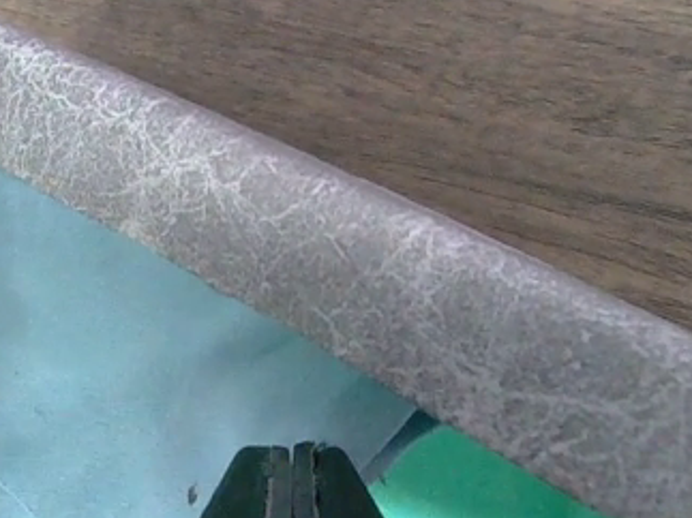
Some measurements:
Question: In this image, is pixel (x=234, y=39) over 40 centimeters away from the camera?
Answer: No.

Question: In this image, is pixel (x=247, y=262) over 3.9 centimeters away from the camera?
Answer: Yes.

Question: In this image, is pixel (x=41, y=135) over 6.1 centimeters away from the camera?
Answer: Yes.

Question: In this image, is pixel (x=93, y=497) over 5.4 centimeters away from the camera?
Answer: Yes.

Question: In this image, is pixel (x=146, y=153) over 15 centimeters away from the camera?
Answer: No.

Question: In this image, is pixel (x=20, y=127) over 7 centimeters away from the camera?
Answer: Yes.

